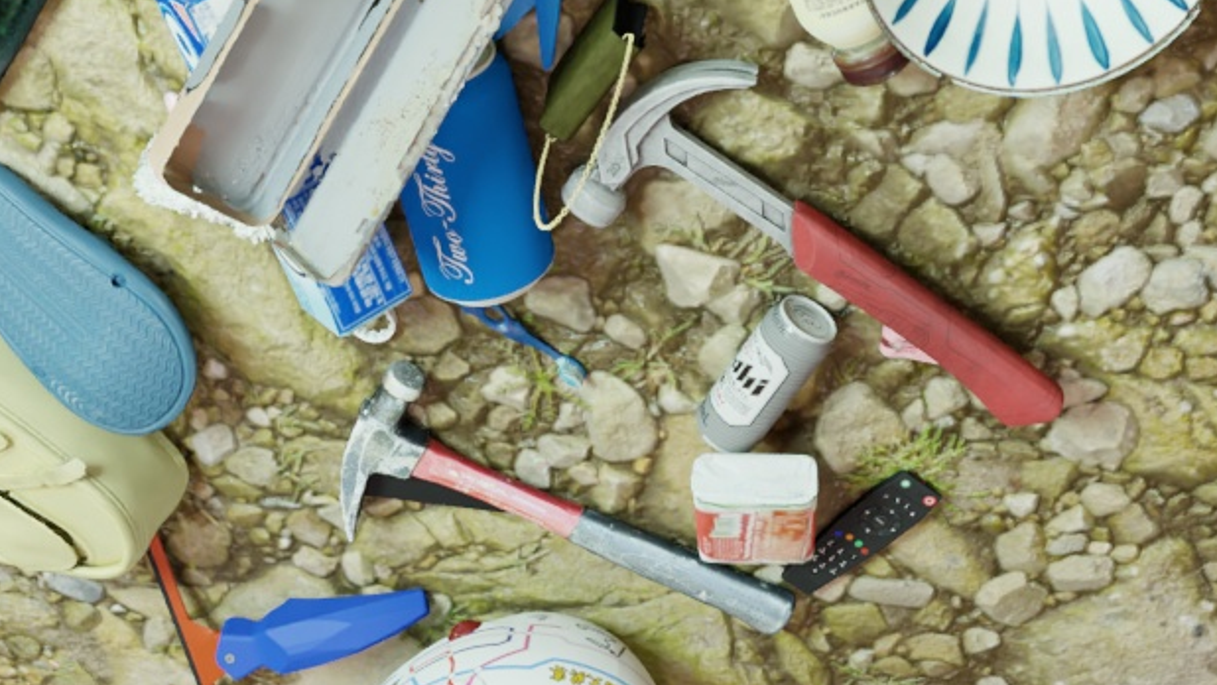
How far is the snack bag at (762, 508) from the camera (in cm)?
115.1
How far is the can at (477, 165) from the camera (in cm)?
102.8
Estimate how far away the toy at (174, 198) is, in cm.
106.8
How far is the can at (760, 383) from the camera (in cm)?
110.9
